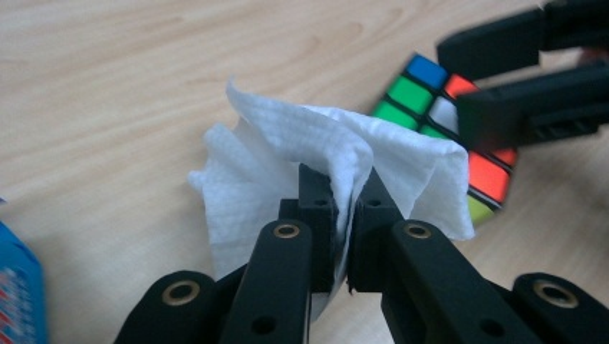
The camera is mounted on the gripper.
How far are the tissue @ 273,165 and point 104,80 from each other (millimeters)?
Around 134 mm.
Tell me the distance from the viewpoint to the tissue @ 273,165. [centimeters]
10.3 cm or so.
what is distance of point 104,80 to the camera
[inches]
6.8 in from the camera.
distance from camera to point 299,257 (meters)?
It's roughly 0.061 m from the lens.
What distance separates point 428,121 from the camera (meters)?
Looks like 0.117 m.
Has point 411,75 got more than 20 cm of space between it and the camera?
no
